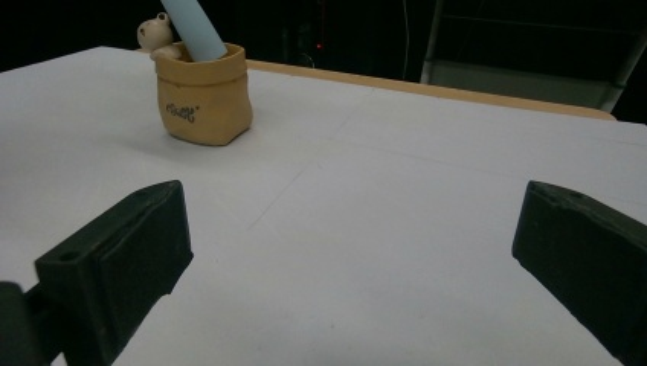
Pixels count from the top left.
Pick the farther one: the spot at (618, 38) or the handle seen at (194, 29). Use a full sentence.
Of the spot at (618, 38) and the handle seen at (194, 29), the one with the larger depth is the spot at (618, 38).

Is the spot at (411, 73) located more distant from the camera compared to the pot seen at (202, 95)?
yes

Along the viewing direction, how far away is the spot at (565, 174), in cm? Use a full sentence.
The distance between the lens and the spot at (565, 174) is 26.3 cm.

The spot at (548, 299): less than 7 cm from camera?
no

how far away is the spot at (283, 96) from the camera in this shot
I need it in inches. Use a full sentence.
Relative to the camera, the spot at (283, 96) sits at a depth of 15.9 in.

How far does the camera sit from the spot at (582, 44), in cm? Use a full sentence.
Along the camera's viewing axis, the spot at (582, 44) is 129.7 cm out.

